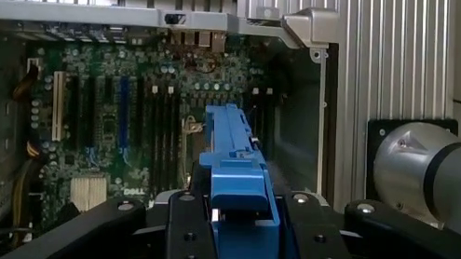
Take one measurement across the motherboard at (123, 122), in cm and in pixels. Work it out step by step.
Physical size: about 31.6 cm
Opposite edges: (36, 135), (273, 102)
Apparent size = sqrt((273 - 36)^2 + (135 - 102)^2) = 239 px
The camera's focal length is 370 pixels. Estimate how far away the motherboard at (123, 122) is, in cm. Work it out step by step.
Depth = focal length * physical size / apparent size = 370 * 31.6 / 239 = 48.9 cm
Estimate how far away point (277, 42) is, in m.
0.414
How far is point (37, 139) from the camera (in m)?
0.455
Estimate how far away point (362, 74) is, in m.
0.573
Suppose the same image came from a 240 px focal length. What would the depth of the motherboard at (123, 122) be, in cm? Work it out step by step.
Depth = focal length * physical size / apparent size = 240 * 31.6 / 239 = 31.7 cm
